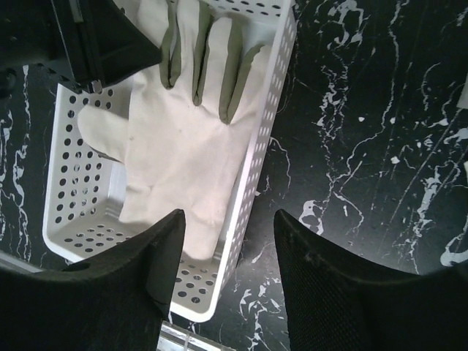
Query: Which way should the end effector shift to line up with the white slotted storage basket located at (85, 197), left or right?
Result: To reach the white slotted storage basket, the hand has to go left.
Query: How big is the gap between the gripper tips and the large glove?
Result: The large glove sits 0.177 m from the gripper's fingertips.
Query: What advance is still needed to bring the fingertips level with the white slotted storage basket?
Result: The gripper's remaining advance to be level with the white slotted storage basket is 0.124 m.
